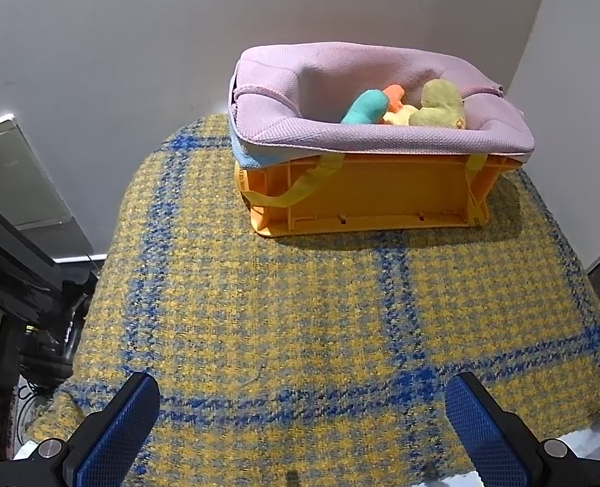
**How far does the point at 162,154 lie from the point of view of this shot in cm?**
About 42.2 centimetres.

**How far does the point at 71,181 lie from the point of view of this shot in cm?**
About 51.8 centimetres.

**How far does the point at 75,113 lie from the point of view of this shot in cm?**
About 42.9 centimetres.

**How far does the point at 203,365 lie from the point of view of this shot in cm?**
About 26.4 centimetres.

